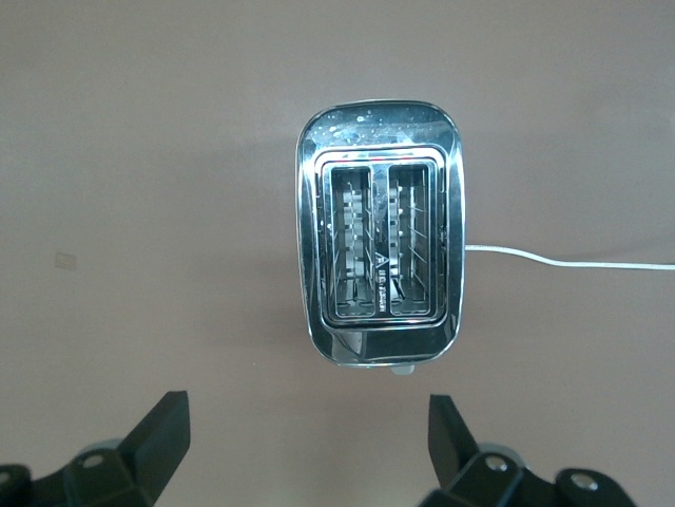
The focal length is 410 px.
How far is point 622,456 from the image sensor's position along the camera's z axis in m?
0.61

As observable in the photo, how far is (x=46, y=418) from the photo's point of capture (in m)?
0.61

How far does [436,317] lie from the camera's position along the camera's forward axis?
15.51 inches

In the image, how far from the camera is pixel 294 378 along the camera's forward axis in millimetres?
594

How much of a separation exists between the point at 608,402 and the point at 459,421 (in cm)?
60.9

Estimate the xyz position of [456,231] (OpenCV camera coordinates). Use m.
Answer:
(0.107, -0.022, 0.378)

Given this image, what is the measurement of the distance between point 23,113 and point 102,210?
0.16 metres

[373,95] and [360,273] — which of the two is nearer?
[360,273]

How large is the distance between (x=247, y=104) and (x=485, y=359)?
1.586ft

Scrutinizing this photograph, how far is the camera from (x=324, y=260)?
381mm

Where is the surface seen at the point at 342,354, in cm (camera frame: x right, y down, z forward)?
(0.2, 9.6, 39.6)

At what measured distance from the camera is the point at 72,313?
1.910 ft

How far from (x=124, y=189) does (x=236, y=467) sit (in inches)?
17.31

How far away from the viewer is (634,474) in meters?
0.61

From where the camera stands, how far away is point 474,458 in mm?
111

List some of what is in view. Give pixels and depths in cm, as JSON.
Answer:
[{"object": "chrome-topped toaster", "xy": [379, 248], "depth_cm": 37.9}]

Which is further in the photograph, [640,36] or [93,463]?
[640,36]
